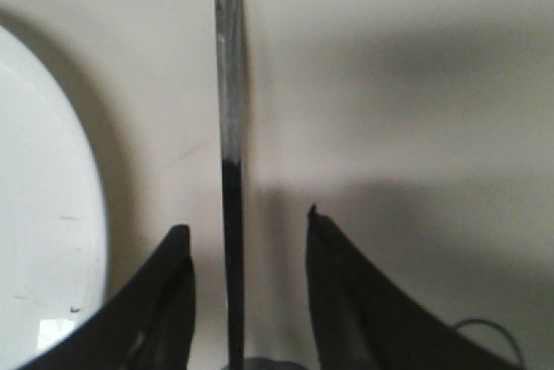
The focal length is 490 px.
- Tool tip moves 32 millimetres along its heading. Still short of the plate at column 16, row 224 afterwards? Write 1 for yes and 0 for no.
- 1
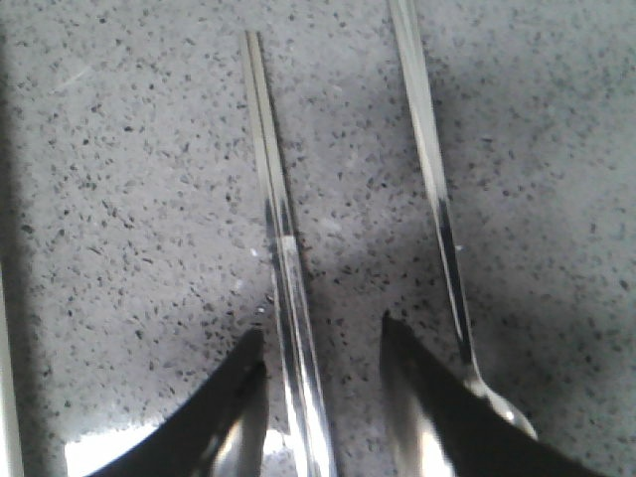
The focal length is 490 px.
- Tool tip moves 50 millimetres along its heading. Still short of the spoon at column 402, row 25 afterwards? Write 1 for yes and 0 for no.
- 1
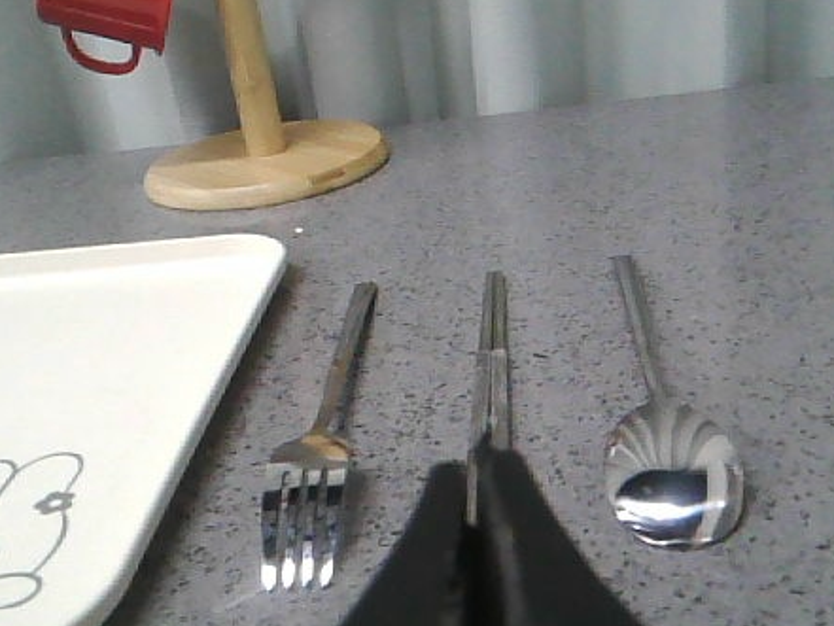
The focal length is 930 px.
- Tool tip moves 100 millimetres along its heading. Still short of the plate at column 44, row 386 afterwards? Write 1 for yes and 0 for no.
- 1
